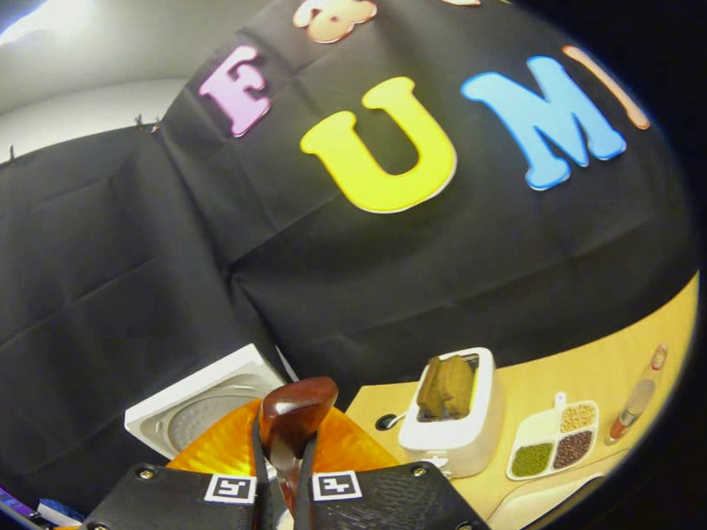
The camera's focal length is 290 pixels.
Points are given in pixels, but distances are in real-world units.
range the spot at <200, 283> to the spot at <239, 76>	0.743 m
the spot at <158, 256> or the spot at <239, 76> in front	the spot at <239, 76>
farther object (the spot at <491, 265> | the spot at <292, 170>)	the spot at <292, 170>
